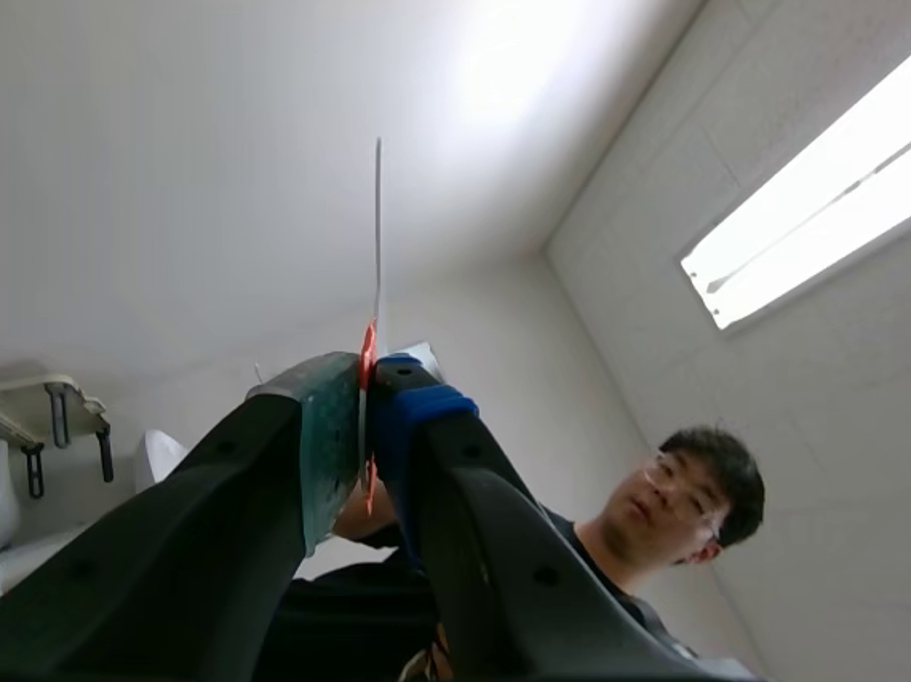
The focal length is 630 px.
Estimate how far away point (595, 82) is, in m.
1.65
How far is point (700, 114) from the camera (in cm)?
164.2
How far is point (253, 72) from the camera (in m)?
1.20
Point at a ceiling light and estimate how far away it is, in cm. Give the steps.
Position in the image: (855, 182)
Edges: (798, 156), (872, 240)
Size in pixels = √((872 − 798)² + (240 − 156)²) = 112 px
Physical size ≈ 25.3 cm
Distance from the camera = focal length × physical size ÷ size in pixels = 630 × 25.3 ÷ 112 = 142.3 cm
